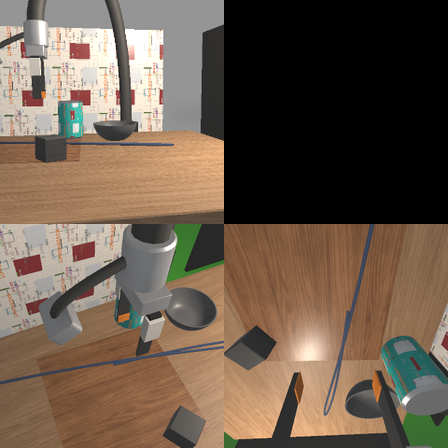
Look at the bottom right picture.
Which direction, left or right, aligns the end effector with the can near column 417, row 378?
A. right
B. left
A
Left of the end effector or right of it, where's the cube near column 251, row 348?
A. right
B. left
B
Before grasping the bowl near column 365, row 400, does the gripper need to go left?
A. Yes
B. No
B
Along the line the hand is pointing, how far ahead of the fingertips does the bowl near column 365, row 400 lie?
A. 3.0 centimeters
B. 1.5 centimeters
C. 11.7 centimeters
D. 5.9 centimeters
C
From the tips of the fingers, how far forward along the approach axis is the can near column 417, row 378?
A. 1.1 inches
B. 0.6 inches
A
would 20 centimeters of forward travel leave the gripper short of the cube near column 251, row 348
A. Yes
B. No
B
